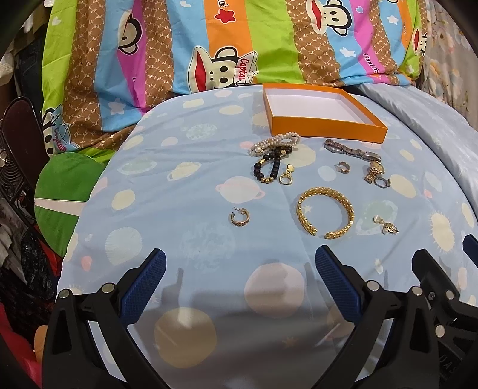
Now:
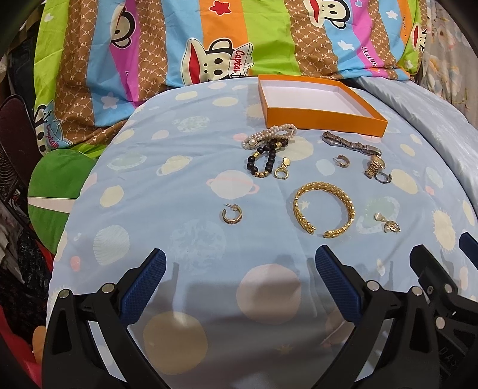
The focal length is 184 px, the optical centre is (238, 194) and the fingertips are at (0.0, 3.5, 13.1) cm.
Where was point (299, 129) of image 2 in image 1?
[302, 137]
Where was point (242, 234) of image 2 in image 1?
[249, 235]
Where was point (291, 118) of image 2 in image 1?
[295, 126]
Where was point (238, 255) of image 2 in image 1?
[246, 255]
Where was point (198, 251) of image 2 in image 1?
[208, 251]
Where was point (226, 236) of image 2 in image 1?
[234, 237]
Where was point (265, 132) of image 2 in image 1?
[271, 140]
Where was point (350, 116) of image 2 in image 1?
[352, 123]
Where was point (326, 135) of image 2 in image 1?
[328, 143]
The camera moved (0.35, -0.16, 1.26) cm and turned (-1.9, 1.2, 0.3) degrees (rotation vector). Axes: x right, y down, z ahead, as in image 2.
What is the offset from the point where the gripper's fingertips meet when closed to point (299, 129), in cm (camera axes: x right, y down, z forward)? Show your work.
In image 1: (302, 137)
Lens distortion: small
Corrected for the turn = (302, 137) rotated by (1.9, -1.2, -0.3) degrees = (298, 130)
Shift in x = 298 - 299 = -1 px, too small to triangulate
Depth ~ 24.2 cm
Right of the camera ~ 8.6 cm
Down from the camera ~ -9.2 cm
From the fingertips = (right, down, depth) - fingertips = (8.6, -9.2, 24.2) - (0.0, 3.5, 13.1) = (8.6, -12.7, 11.1) cm
Between the fingers? no
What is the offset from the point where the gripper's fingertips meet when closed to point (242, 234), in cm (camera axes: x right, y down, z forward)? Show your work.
In image 1: (249, 235)
Lens distortion: small
Corrected for the turn = (249, 235) rotated by (1.9, -1.2, -0.3) degrees = (245, 229)
Shift in y = 229 - 234 = -5 px, too small to triangulate
Depth ~ 14.9 cm
Right of the camera = (x - centre x) * depth / focal length = (242 - 238) * 14.9 / 184 = 0.3 cm
Down from the camera = (y - centre y) * depth / focal length = (234 - 194) * 14.9 / 184 = 3.2 cm
From the fingertips = (right, down, depth) - fingertips = (0.3, 3.2, 14.9) - (0.0, 3.5, 13.1) = (0.3, -0.3, 1.8) cm
Between the fingers? no
